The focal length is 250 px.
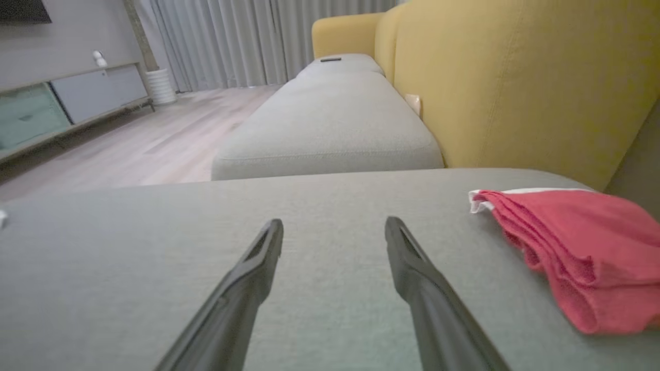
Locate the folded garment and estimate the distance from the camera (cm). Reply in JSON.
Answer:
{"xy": [577, 242], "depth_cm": 17.8}

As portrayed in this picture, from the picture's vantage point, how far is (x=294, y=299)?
0.661ft

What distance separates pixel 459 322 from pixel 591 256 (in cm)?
17.9

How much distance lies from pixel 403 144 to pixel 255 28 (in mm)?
3559

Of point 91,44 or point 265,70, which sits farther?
point 265,70

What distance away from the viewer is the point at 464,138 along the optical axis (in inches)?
20.78

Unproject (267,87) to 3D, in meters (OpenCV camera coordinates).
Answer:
(-0.834, -1.589, 3.372)

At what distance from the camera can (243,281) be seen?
77 mm

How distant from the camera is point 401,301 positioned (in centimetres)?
19.5

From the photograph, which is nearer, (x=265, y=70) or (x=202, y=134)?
(x=202, y=134)

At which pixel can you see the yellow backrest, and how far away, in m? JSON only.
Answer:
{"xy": [515, 77], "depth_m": 0.404}

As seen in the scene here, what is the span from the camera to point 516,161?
0.472 m

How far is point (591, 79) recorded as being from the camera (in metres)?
0.380

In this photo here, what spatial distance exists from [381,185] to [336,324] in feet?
0.691

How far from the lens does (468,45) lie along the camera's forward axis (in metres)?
0.489

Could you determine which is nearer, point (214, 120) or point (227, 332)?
point (227, 332)

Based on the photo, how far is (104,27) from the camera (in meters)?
2.457

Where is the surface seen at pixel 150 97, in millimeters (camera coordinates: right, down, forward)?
(-1938, -1170, 2674)

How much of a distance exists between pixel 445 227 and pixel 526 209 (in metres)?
0.072
